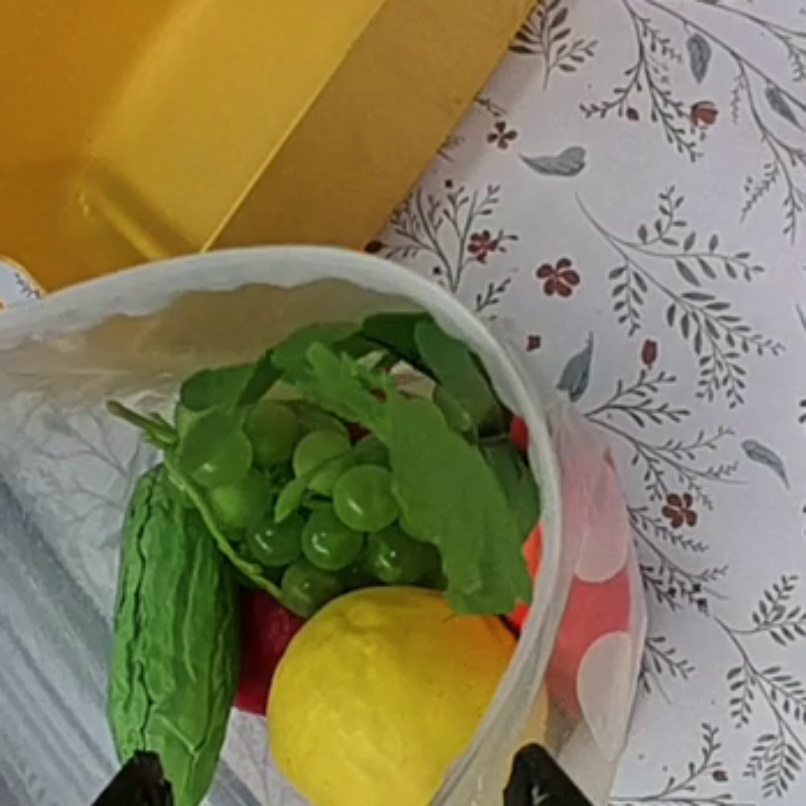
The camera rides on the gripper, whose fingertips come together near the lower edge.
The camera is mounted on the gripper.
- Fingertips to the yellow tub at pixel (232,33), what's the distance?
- 384 mm.
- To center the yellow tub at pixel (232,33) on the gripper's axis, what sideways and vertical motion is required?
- Left: 49 mm, up: 89 mm.
